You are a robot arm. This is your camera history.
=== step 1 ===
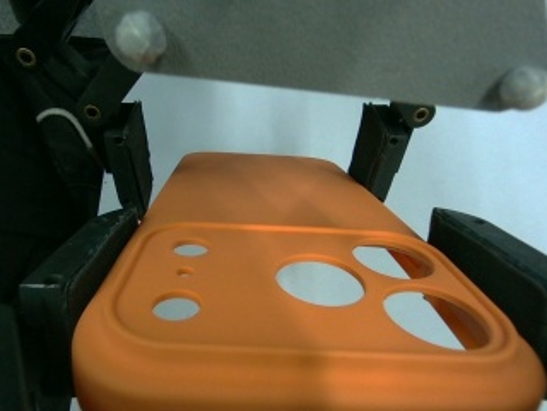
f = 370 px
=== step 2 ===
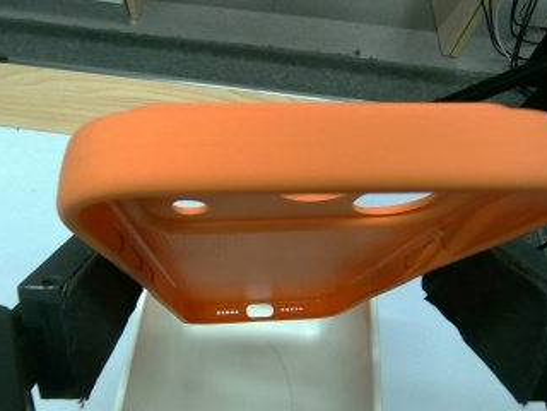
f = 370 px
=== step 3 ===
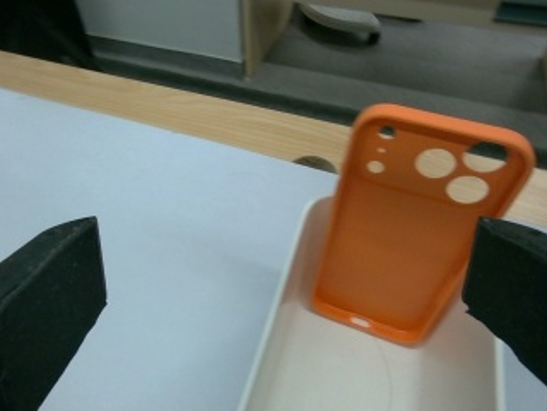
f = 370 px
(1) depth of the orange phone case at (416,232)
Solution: 20.2 cm
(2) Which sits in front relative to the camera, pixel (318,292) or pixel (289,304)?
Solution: pixel (289,304)
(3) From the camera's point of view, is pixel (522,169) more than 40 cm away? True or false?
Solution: false
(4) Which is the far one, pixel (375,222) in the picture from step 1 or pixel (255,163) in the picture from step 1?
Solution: pixel (255,163) in the picture from step 1
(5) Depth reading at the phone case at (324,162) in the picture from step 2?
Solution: 4.3 cm
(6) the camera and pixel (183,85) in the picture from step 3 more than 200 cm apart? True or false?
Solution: false
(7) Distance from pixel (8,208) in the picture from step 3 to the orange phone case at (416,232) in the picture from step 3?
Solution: 33.5 cm
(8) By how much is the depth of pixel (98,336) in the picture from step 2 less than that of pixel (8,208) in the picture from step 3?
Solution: 24.5 cm
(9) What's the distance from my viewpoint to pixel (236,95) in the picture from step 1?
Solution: 23.6 cm
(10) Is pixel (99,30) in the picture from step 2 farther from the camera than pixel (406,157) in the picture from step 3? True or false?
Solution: true
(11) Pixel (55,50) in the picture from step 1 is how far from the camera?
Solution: 11.0 cm
